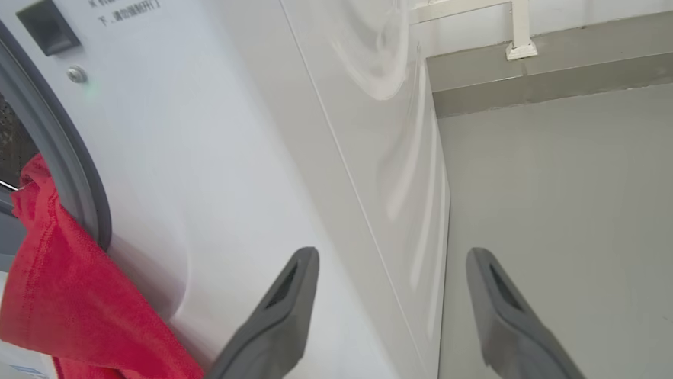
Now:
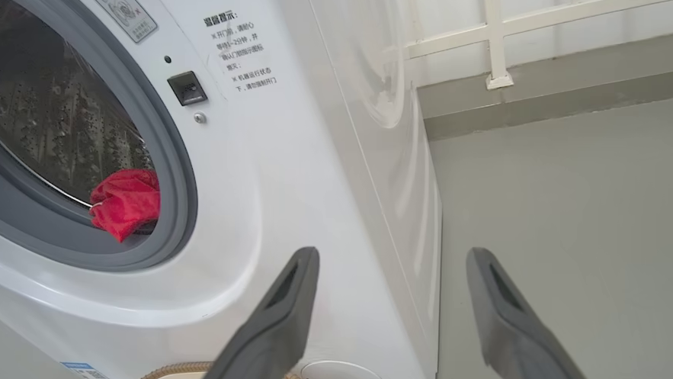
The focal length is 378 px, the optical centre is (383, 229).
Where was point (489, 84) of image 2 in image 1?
[510, 54]
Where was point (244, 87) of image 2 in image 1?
[110, 17]
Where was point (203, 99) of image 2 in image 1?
[73, 45]
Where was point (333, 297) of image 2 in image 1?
hidden
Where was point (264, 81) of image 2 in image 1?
[139, 5]
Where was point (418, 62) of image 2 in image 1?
[429, 27]
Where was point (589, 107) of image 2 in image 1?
[623, 84]
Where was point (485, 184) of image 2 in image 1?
[500, 169]
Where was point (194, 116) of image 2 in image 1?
[67, 72]
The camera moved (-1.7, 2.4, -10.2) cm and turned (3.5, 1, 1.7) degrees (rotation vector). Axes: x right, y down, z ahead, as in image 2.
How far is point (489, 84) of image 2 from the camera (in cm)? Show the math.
In image 1: (510, 54)
Lens distortion: small
Corrected for the turn = (510, 54) rotated by (-3.5, -1, -1.7) degrees = (495, 79)
Shift in x = 495 - 489 = 6 px, too small to triangulate
Depth ~ 111.4 cm
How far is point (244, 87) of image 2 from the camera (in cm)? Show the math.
In image 1: (110, 17)
Lens distortion: too large to triangulate
Depth ~ 24.2 cm
